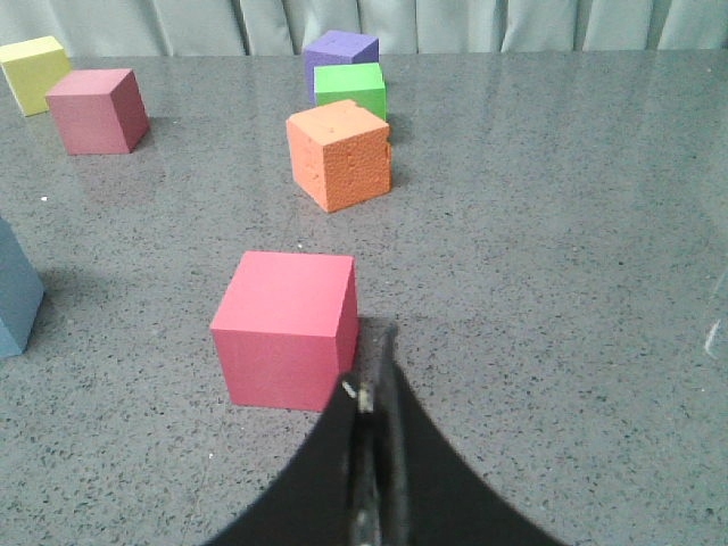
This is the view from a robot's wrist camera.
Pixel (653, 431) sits 28.3 centimetres from the camera.
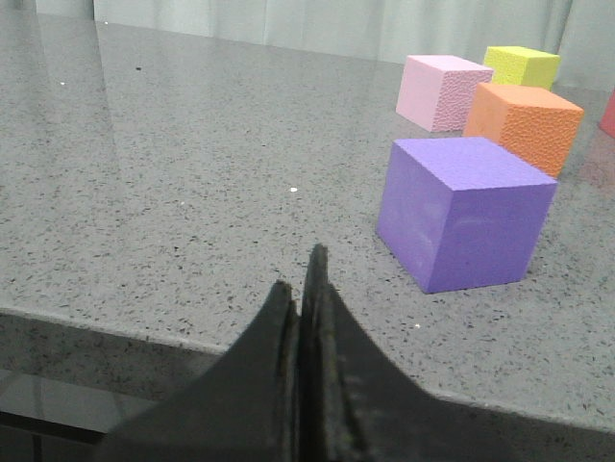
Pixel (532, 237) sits 24.0 centimetres from the camera.
